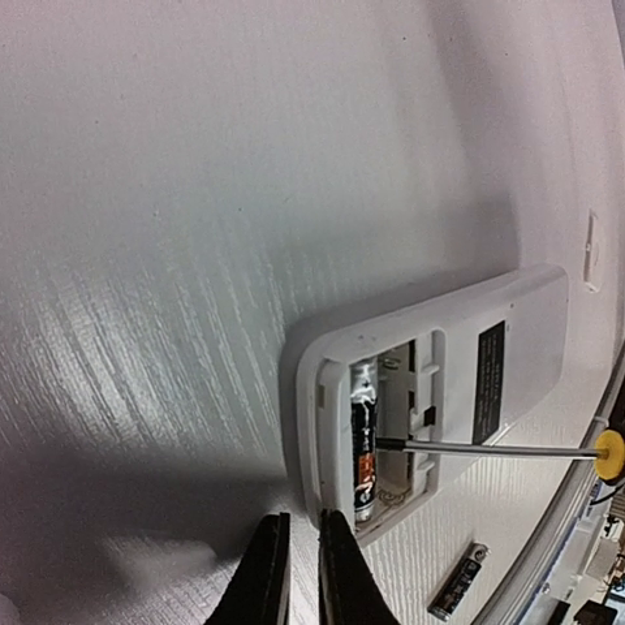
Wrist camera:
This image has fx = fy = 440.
For the TCP to aim directly at the battery at [365, 370], the required in-plane correction is 13 millimetres right and 36 millimetres up.
The camera is separated from the battery at [365, 370] by 92 millimetres.
